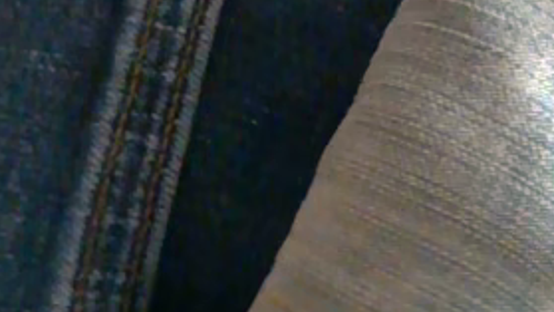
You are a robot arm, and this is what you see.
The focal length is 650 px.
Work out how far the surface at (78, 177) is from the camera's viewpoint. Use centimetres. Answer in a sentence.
In this image, the depth of the surface at (78, 177) is roughly 10.5 cm.
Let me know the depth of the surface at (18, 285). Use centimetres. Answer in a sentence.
In camera coordinates, the surface at (18, 285) has a depth of 10.4 cm.
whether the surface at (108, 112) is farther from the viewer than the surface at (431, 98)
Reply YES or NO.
YES
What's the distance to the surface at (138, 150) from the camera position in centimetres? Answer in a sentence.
From the lens, the surface at (138, 150) is about 10.6 cm away.
